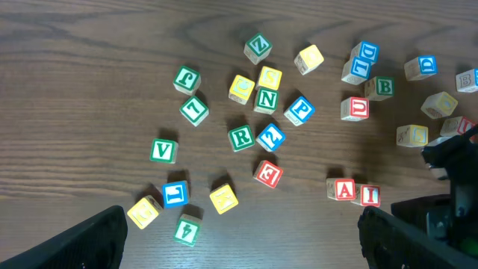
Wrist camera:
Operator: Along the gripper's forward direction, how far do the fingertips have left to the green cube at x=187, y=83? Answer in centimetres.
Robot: It's 27.0 centimetres.
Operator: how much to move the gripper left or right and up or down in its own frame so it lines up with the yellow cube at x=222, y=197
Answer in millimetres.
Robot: The sideways and vertical offset from the gripper's axis to the yellow cube at x=222, y=197 is 24 millimetres left and 150 millimetres down.
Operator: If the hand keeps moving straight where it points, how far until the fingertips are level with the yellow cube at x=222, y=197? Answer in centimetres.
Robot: About 18.8 centimetres.
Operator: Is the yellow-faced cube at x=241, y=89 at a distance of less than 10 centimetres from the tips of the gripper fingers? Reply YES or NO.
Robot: NO.
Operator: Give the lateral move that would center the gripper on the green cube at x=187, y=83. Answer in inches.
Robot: Probably 3.0 inches left.
